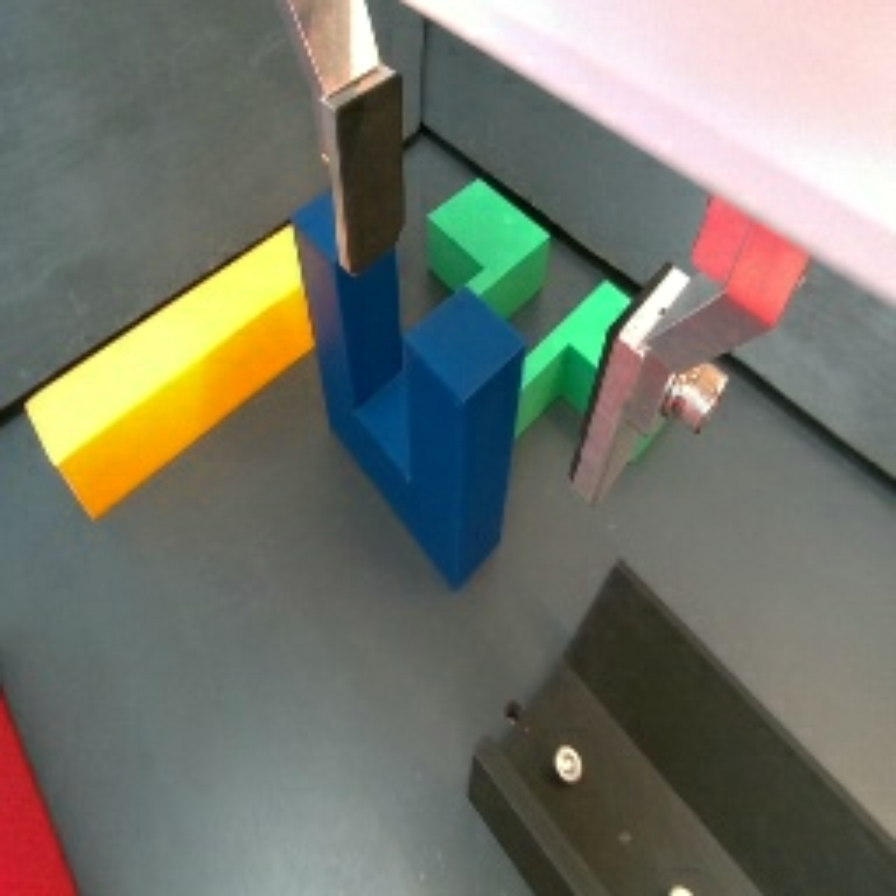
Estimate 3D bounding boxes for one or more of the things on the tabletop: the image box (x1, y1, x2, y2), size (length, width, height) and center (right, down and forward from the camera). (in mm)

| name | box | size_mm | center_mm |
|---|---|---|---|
| blue U-shaped block | [294, 196, 525, 588] | [99, 33, 99] | [-18, -14, 237] |

